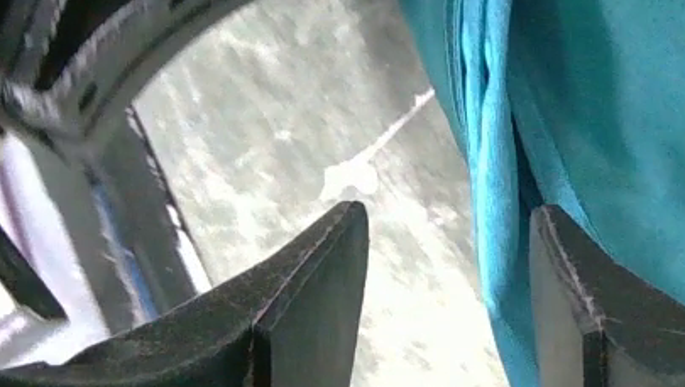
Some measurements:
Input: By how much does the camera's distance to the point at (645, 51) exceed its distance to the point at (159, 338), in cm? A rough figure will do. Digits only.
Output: 9
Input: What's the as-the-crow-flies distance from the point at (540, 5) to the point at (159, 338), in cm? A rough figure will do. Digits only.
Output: 15
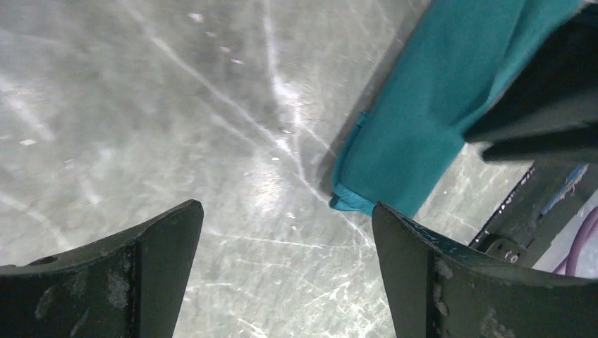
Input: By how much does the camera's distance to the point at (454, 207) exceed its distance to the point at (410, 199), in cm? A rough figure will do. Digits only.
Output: 6
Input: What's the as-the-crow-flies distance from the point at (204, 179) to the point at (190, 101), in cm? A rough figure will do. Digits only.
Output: 5
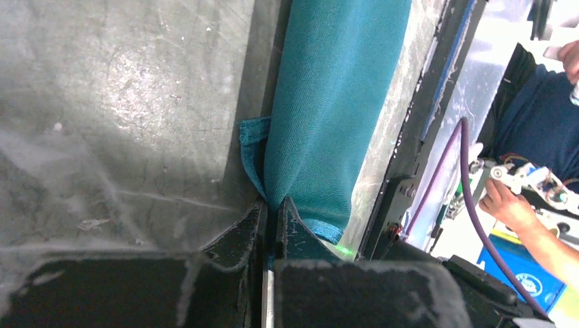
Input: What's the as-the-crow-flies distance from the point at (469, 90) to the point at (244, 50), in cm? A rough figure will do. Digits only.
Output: 44
